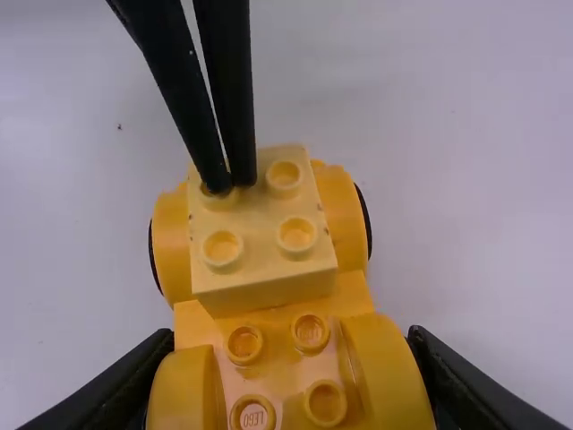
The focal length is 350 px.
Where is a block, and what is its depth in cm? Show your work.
Location: (261, 246)
Opposite edges: (189, 244), (324, 216)
Size in the image = √((324 - 189)² + (244 - 216)²) = 138 px
Actual size ≈ 3.1 cm
Distance = focal length × actual size / size in the image = 350 × 3.1 / 138 = 7.9 cm
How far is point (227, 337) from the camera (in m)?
0.082
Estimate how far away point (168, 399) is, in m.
0.070
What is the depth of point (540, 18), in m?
0.187
